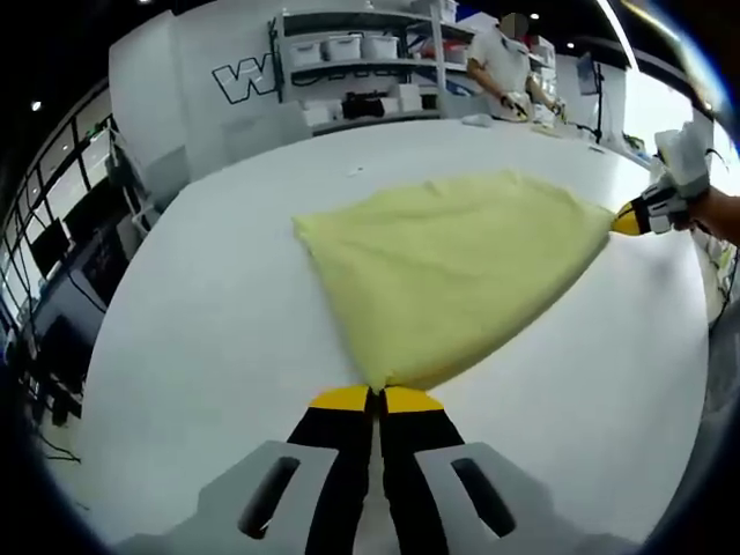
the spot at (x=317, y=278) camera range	7.8 in
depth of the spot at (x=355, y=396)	3.7 in
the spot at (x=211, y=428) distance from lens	4.1 in
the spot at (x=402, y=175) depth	14.2 in
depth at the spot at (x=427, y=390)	4.6 in
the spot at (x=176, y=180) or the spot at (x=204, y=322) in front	the spot at (x=204, y=322)
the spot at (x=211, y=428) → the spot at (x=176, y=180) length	84.4 in
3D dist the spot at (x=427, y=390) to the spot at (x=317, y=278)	4.9 in
